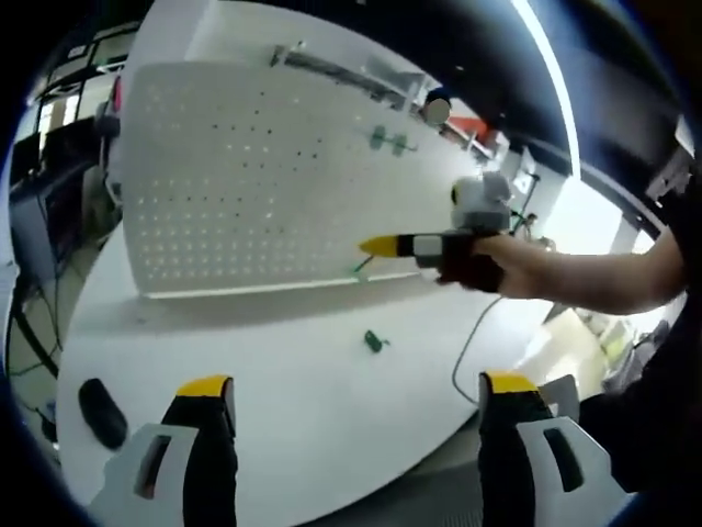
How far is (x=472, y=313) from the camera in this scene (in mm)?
588

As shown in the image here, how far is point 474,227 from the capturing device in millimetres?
235

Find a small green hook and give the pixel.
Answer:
(362,266)

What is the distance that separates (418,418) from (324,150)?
434 mm

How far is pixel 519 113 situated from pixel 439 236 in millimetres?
4381

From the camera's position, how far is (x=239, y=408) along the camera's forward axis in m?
0.23

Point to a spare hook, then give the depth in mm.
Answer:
[375, 342], 388 mm

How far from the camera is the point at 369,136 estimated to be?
0.35 meters

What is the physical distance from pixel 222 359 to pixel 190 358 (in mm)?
51

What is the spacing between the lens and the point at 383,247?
261 millimetres

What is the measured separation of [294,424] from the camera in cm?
24.0

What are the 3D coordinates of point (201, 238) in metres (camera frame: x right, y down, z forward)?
(-0.237, -0.045, 0.303)

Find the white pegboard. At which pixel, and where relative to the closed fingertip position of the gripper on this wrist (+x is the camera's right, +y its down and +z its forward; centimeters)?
[252, 176], offset (-14.4, -18.2, 16.9)

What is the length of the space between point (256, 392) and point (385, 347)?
23.8cm

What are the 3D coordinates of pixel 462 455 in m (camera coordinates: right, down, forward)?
(0.163, 0.283, 0.239)

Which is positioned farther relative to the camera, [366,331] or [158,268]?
[366,331]

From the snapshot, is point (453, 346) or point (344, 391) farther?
point (453, 346)

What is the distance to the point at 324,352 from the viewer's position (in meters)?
0.35

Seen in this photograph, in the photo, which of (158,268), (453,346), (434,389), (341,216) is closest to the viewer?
(158,268)

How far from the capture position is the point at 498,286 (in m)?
0.25
